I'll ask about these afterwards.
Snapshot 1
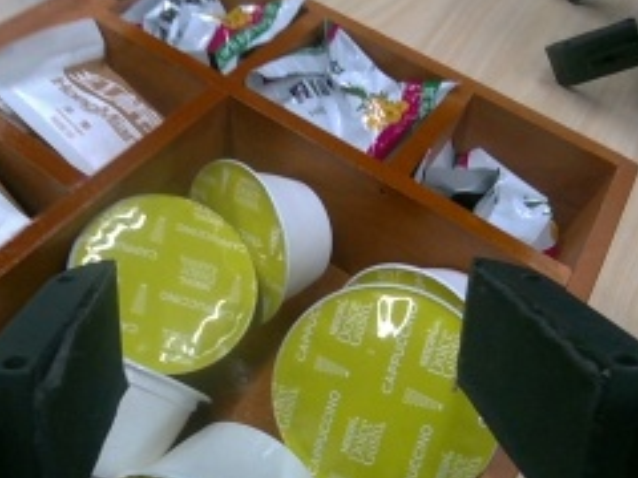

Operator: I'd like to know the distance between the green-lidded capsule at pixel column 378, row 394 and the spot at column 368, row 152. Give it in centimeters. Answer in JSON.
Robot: {"value_cm": 9.7}
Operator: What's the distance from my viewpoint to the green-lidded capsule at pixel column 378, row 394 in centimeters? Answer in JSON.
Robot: {"value_cm": 13.8}
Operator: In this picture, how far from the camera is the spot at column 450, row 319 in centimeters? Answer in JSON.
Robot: {"value_cm": 14.0}
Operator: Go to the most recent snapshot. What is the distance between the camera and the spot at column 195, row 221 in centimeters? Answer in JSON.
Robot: {"value_cm": 16.9}
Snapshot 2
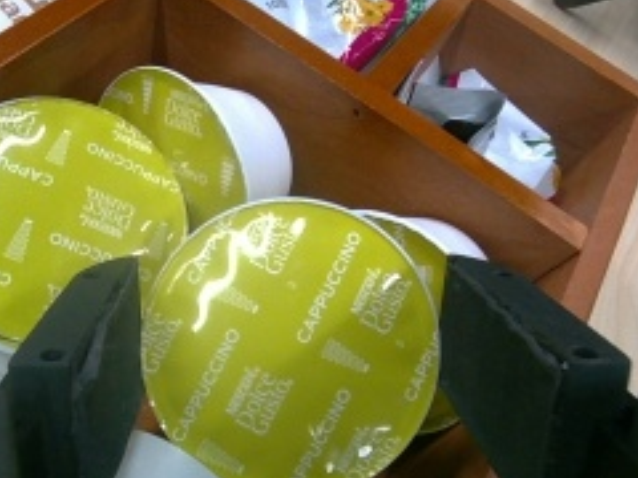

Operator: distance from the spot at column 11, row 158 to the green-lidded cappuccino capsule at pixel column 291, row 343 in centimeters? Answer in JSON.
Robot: {"value_cm": 6.8}
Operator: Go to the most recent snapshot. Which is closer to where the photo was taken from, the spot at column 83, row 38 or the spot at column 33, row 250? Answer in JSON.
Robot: {"value": "spot at column 33, row 250"}
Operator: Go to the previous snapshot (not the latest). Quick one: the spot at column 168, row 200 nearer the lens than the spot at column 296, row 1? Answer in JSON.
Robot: {"value": true}
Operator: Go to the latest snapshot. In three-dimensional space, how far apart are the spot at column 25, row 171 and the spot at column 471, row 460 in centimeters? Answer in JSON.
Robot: {"value_cm": 10.0}
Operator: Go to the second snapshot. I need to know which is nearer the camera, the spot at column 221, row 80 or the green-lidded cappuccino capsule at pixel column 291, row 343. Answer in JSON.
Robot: {"value": "green-lidded cappuccino capsule at pixel column 291, row 343"}
